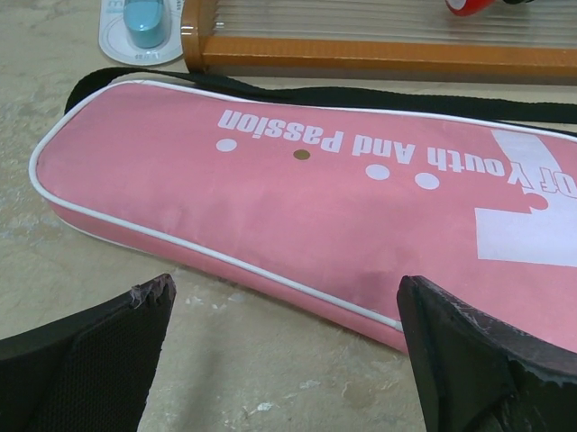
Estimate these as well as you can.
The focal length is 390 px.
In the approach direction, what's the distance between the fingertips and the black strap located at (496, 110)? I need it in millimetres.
~156mm.
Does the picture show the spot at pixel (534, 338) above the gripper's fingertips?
No.
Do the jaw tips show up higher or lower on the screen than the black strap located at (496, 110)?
Lower.
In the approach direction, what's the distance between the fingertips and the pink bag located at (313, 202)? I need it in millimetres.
~46mm.
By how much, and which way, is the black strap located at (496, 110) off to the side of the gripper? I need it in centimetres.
13.4cm to the right.
